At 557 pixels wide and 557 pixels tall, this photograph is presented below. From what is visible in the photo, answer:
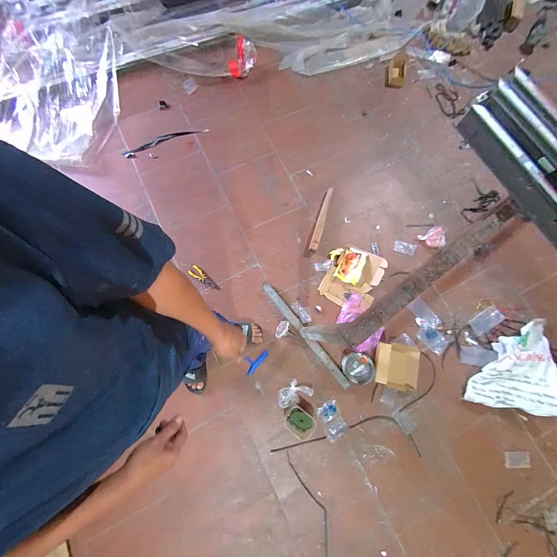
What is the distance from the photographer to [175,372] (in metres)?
0.520

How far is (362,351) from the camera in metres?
1.244

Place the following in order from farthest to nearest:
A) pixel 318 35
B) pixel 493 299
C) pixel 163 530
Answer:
1. pixel 318 35
2. pixel 493 299
3. pixel 163 530

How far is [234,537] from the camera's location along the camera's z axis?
1.126 metres

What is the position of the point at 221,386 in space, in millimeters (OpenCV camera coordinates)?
(-278, 525, 1237)

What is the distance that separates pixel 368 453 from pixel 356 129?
1.841 m

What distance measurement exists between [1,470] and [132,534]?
4.562 feet

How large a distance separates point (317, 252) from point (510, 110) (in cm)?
90.0

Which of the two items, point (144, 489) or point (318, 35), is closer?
point (144, 489)

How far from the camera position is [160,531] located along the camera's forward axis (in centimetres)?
111.1

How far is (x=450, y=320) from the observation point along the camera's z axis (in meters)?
1.338

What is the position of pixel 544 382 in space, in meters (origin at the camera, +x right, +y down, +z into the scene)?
(1.229, 0.480, 1.173)

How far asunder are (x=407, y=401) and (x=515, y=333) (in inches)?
26.72

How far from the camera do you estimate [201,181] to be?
1.463 meters

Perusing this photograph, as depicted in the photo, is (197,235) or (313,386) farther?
(197,235)

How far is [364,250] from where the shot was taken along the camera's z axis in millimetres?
1405

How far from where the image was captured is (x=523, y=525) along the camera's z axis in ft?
3.671

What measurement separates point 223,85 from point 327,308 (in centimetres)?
150.1

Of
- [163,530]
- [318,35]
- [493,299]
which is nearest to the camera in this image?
[163,530]

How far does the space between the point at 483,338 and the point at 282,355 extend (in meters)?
1.045

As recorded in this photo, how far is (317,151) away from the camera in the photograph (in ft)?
5.138

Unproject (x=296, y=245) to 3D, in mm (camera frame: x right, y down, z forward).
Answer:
(99, -180, 1406)
